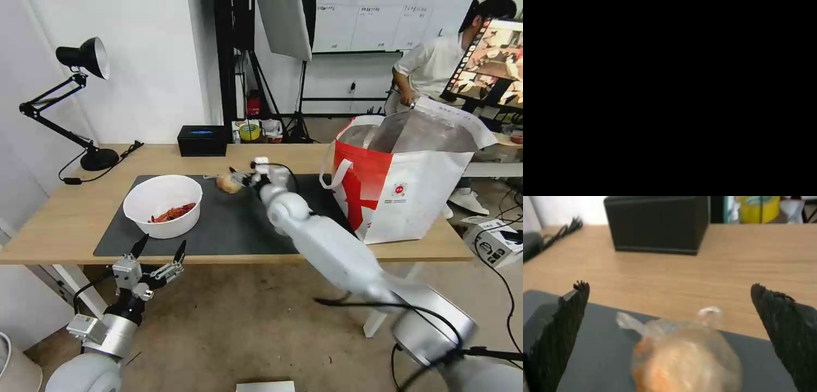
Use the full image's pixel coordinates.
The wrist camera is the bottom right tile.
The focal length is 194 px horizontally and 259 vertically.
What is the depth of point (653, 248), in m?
0.426
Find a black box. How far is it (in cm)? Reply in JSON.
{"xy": [658, 212], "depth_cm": 38.5}
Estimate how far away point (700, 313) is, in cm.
27.4
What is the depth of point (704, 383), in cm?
15.7
